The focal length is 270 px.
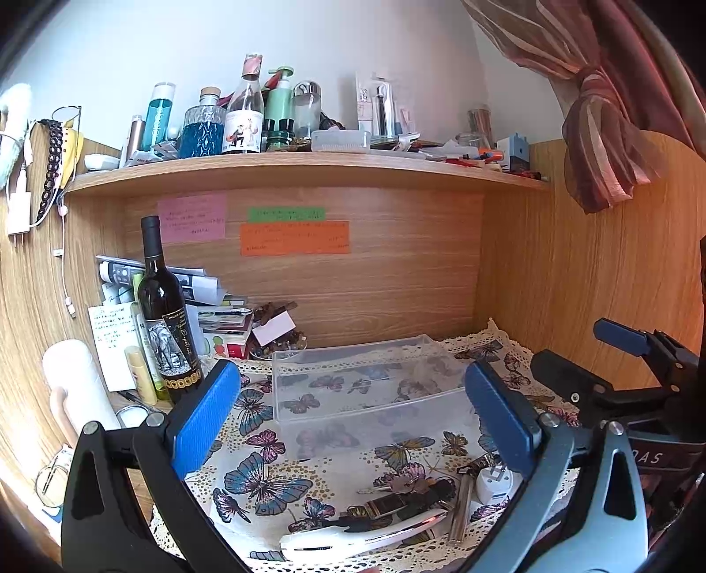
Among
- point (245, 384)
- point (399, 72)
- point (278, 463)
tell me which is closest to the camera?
point (278, 463)

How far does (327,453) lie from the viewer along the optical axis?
0.887ft

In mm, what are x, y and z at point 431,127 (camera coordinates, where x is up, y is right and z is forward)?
(344, 171, 504)

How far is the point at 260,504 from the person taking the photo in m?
0.195

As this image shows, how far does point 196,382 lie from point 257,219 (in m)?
0.302

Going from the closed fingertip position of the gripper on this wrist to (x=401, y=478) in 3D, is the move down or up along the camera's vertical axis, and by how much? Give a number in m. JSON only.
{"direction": "down", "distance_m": 0.181}

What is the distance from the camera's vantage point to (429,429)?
1.006ft

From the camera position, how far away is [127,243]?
40.4 cm

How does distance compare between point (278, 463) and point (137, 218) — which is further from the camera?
point (137, 218)

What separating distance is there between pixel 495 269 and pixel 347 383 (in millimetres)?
390

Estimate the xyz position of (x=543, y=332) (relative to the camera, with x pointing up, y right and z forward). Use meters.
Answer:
(-0.086, 0.347, 0.401)

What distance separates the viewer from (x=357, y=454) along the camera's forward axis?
0.278m

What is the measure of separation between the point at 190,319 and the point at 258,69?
0.370 meters

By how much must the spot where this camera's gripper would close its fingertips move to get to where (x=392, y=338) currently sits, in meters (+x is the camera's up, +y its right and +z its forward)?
(-0.084, 0.086, 0.459)

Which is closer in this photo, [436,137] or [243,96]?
[243,96]

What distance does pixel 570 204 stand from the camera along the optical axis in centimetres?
32.1

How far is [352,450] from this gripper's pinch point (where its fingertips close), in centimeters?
21.9

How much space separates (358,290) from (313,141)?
34.1 centimetres

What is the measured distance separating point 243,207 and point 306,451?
41.0 cm

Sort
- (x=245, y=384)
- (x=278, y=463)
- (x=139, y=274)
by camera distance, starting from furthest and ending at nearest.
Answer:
(x=245, y=384) > (x=139, y=274) > (x=278, y=463)

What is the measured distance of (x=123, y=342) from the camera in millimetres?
304

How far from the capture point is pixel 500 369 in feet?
1.465

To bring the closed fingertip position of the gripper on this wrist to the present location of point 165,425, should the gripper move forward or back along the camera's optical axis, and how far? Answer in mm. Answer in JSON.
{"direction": "back", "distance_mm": 70}

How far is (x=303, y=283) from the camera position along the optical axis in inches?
20.41

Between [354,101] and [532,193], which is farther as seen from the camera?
[354,101]

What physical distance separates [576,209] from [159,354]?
65.7cm

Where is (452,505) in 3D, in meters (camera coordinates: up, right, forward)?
(-0.226, 0.101, 0.193)
